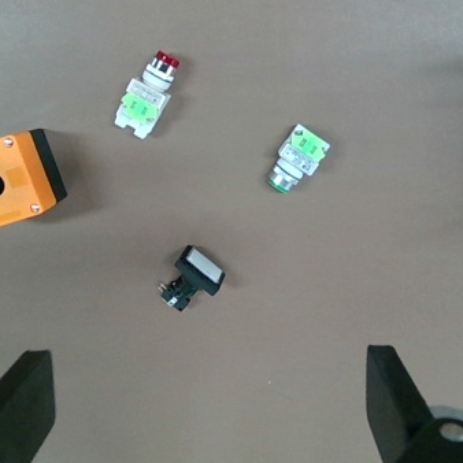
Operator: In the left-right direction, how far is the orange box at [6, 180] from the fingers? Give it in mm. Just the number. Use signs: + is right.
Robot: -210
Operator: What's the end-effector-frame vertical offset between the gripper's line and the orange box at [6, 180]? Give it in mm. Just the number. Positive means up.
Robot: 15
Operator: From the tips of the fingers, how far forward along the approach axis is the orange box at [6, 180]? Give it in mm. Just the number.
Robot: 320
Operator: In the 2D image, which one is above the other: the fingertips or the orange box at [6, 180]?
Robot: the orange box at [6, 180]
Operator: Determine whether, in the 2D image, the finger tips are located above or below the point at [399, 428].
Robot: above
